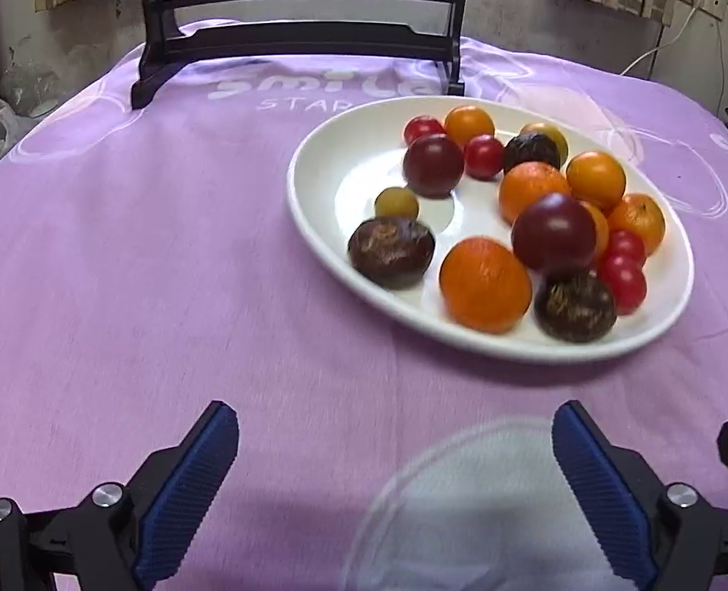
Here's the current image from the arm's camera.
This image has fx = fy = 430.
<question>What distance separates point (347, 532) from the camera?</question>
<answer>14.3 cm</answer>
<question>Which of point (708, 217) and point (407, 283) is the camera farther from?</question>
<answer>point (708, 217)</answer>
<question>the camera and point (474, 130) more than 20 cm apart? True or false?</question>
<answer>true</answer>
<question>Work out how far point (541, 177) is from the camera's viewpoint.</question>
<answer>23.1 cm</answer>
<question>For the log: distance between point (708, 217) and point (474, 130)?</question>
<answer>22.7 cm</answer>
